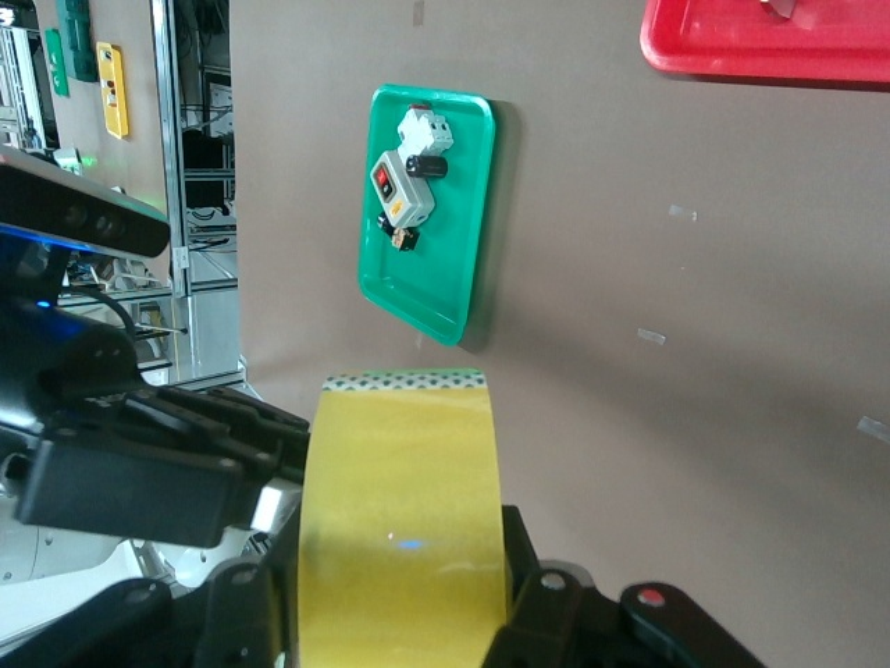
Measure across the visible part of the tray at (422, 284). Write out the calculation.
True size ≈ 33.1 cm
Opposite edges: (410, 323), (436, 89)
Apparent size = √((436 − 410)² + (323 − 89)²) = 235 px
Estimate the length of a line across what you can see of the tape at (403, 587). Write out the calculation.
True size ≈ 4.9 cm
Opposite edges: (302, 519), (499, 519)
Apparent size = 499 − 302 = 197 px
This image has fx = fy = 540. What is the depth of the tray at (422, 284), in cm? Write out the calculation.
Depth = focal length × true size / apparent size = 540 × 33.1 / 235 = 76.1 cm
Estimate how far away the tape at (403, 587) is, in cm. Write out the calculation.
Depth = focal length × true size / apparent size = 540 × 4.9 / 197 = 13.4 cm
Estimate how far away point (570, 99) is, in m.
0.585
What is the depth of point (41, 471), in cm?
18.5
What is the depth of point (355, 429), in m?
0.149
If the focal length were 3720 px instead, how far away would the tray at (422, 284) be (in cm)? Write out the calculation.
Depth = focal length × true size / apparent size = 3720 × 33.1 / 235 = 524.0 cm
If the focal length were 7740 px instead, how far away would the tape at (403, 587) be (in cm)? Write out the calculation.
Depth = focal length × true size / apparent size = 7740 × 4.9 / 197 = 192.5 cm
